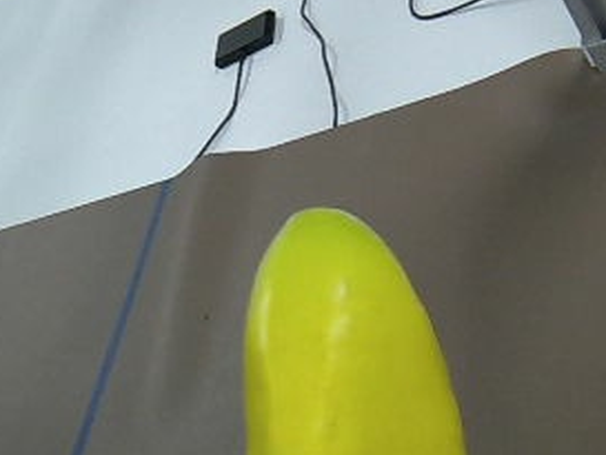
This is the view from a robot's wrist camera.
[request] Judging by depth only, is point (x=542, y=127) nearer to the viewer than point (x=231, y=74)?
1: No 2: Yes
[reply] 2: Yes
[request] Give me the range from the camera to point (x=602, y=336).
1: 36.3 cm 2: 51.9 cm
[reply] 2: 51.9 cm
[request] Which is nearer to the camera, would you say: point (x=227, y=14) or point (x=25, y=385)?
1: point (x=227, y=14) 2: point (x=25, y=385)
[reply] 2: point (x=25, y=385)
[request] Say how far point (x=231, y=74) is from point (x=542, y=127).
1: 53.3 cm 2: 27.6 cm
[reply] 1: 53.3 cm
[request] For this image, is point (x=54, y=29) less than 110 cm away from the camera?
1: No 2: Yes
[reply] 1: No
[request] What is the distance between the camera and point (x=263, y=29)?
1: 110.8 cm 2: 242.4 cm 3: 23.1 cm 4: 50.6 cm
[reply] 1: 110.8 cm
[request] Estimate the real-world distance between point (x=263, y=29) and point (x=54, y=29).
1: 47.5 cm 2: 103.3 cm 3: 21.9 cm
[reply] 1: 47.5 cm
